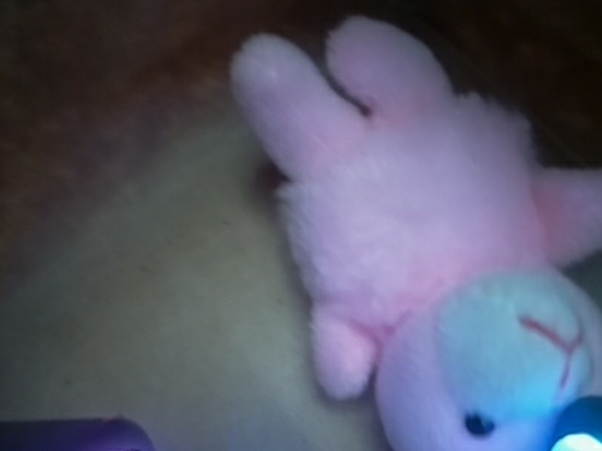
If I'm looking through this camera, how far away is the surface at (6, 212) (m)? Approximately 0.103 metres.
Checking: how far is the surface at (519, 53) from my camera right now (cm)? Roughly 9.6 centimetres from the viewpoint.
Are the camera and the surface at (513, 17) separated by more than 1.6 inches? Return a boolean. True
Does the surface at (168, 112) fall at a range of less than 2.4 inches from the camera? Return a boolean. False
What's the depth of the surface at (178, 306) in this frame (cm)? 10.0 centimetres, roughly.
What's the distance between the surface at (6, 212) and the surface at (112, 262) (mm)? I get 24 millimetres.
